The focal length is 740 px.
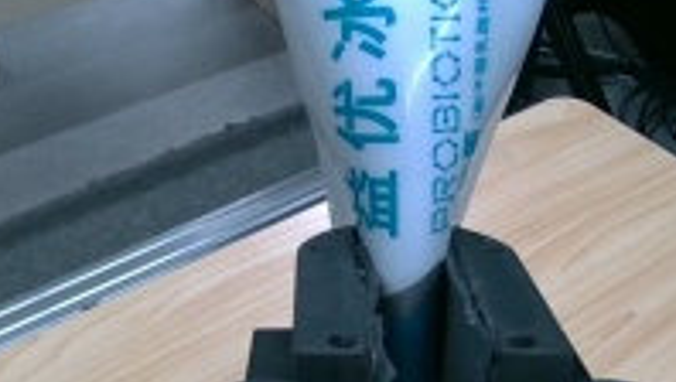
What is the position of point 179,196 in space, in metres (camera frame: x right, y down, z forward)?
(-0.304, 0.011, 1.415)

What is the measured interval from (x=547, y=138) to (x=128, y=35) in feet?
4.941

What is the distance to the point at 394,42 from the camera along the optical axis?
3.26 inches

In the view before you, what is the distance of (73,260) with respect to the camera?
1.289 metres

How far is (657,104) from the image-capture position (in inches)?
60.18

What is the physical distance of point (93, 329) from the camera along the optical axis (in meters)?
0.419

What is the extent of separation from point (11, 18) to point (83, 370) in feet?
3.386

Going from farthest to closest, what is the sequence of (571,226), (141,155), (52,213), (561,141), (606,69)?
(606,69) > (141,155) > (52,213) > (561,141) > (571,226)

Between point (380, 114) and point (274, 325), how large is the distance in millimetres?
345

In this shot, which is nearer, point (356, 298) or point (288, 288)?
point (356, 298)

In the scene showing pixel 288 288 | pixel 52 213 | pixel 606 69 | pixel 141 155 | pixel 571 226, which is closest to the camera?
pixel 288 288

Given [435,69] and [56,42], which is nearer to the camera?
[435,69]

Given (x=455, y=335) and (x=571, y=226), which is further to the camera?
(x=571, y=226)

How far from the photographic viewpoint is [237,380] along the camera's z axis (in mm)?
390

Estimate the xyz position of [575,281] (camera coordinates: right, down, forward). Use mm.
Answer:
(141, 54, 440)

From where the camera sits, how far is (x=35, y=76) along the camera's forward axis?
171.6cm

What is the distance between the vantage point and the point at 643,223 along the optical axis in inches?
18.76

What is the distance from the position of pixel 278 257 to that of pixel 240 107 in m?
1.181

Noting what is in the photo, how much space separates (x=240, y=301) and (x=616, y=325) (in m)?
0.215

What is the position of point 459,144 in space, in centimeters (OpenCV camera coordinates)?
(1.4, -0.5, 8.9)

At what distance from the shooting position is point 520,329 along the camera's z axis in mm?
79

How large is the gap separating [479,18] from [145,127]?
60.50 inches

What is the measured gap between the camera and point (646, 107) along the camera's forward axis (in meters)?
1.566
